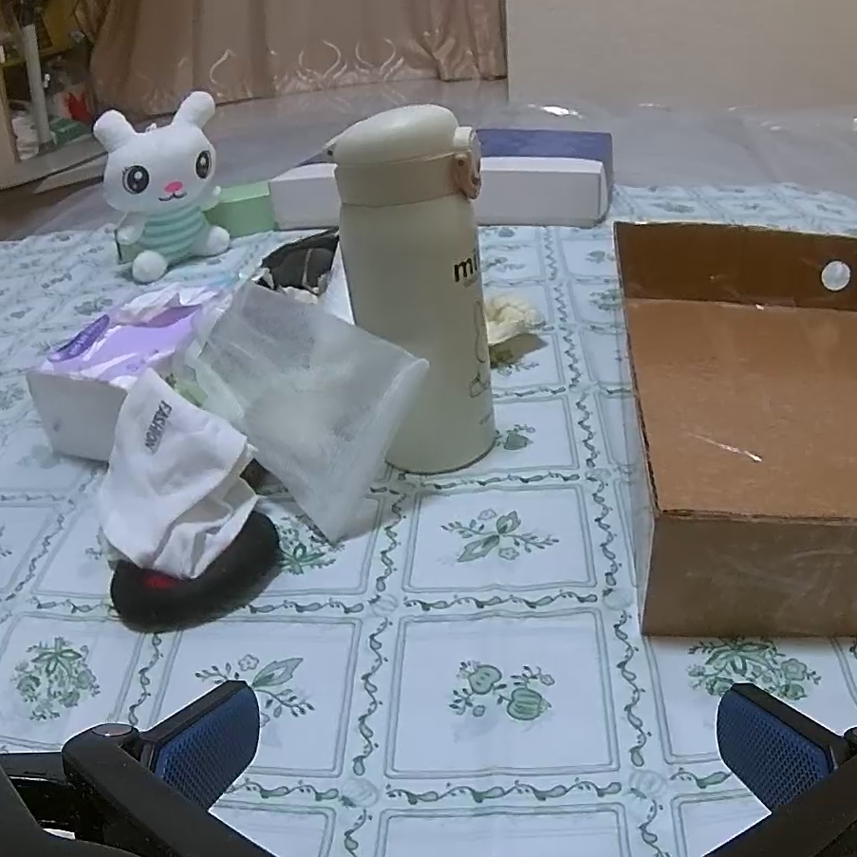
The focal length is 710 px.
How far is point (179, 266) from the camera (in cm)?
67.0
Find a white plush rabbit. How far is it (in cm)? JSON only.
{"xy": [159, 173], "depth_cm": 58.5}
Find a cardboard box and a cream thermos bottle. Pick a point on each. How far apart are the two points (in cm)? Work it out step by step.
Cardboard box: pixel (840, 468), depth ≈ 35.7 cm
Cream thermos bottle: pixel (407, 168), depth ≈ 28.3 cm
Offset in the image plane ≈ 26.1 cm
Depth offset = 35.7 - 28.3 = 7.4 cm
Total distance = sqrt(offset in the image plane^2 + depth offset^2) = sqrt(26.1^2 + 7.4^2) = 27.1 cm
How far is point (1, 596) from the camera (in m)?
0.313
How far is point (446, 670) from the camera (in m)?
0.276
